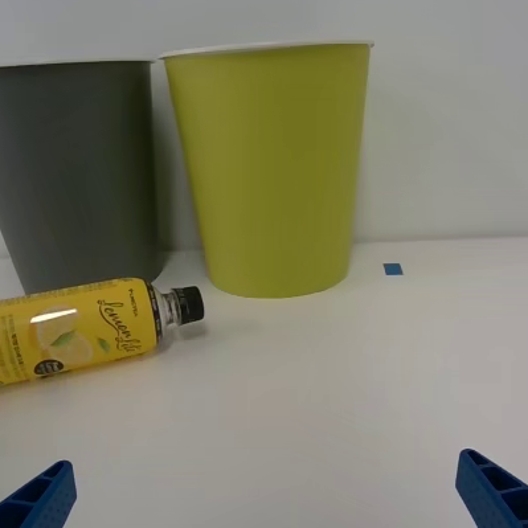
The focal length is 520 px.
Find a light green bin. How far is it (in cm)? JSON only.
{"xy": [273, 175], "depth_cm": 46.4}
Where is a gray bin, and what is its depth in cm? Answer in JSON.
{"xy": [62, 175], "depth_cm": 48.0}
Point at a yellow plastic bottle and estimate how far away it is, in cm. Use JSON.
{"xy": [62, 332], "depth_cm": 38.2}
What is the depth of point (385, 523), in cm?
25.8
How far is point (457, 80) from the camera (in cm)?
59.4
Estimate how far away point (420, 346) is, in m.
0.423
